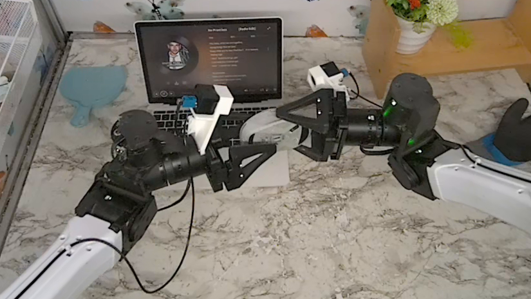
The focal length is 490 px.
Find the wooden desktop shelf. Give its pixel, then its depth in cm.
(449, 50), 109.4 cm
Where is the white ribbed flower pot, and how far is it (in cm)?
(408, 42), 105.5 cm
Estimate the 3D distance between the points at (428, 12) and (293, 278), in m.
0.571
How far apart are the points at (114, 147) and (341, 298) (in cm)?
50.1
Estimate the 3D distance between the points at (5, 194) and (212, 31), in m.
0.552
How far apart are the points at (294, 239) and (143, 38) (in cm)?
49.9
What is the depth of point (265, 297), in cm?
83.8
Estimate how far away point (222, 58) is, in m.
1.030
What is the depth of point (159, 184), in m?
0.649
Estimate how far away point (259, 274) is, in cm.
86.1
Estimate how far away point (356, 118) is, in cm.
71.0
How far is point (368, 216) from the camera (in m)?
0.931
